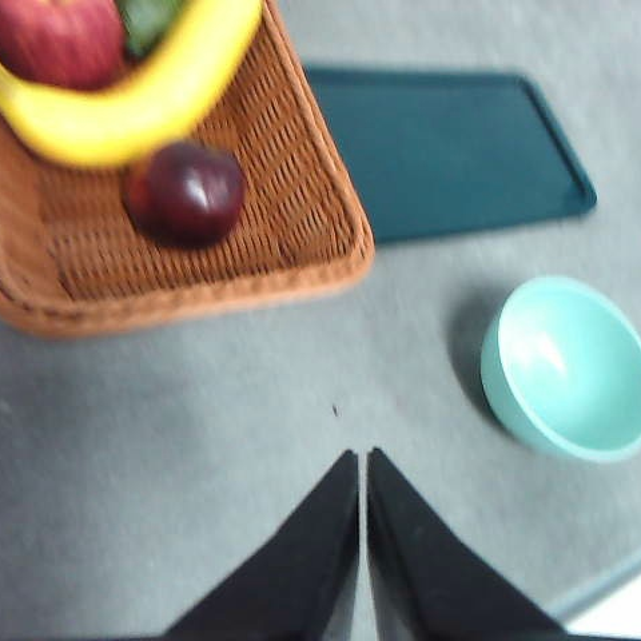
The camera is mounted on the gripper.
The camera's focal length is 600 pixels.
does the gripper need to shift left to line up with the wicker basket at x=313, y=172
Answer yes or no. yes
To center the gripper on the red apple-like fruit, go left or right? left
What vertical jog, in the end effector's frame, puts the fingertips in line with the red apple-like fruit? 0.098 meters up
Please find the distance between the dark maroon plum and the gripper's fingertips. 0.225 meters
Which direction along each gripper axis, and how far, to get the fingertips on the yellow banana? 0.131 meters left; 0.063 meters up; 0.251 meters forward
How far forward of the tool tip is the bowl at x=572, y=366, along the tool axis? 0.307 meters
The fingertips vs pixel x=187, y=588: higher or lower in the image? higher
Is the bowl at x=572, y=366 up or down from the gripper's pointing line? down
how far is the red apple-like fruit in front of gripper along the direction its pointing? 0.243 meters
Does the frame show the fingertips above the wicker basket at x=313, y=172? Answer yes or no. no
